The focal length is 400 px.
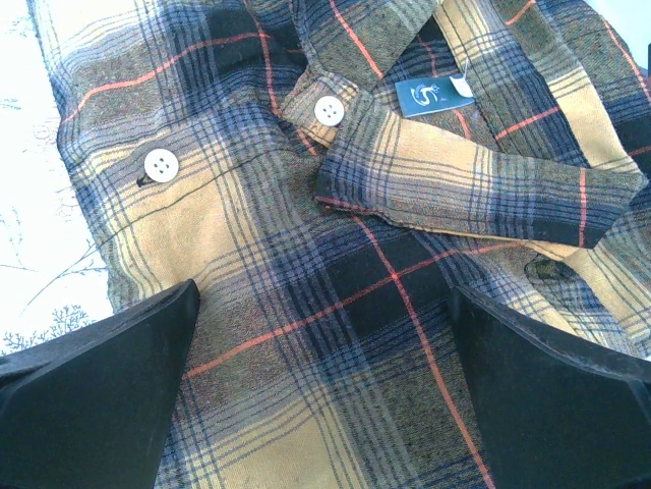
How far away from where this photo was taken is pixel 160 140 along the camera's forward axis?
5.94 inches

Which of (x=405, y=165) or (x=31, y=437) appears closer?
(x=31, y=437)

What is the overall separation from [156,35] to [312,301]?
124mm

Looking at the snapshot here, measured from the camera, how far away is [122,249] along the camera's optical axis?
146 millimetres

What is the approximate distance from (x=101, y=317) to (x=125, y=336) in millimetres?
83

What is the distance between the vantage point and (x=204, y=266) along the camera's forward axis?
0.460 feet

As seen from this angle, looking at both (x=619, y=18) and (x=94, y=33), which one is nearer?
(x=94, y=33)

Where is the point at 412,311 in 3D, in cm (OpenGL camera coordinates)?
(3.0, -2.4, -14.2)

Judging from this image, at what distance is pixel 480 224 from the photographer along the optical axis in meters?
0.163

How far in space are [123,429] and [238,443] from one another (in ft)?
0.148

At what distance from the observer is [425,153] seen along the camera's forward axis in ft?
0.549

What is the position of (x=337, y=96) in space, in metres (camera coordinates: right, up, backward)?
(0.004, 0.060, -0.165)

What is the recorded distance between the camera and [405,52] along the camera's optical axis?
17.7 cm

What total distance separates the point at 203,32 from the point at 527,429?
0.176 meters

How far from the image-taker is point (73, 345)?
0.285 feet

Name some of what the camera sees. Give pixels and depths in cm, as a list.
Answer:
- plaid shirt (326, 296): 14.3 cm

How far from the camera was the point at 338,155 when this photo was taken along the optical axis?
15.8 cm

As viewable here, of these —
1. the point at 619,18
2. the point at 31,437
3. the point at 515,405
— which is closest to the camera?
the point at 31,437
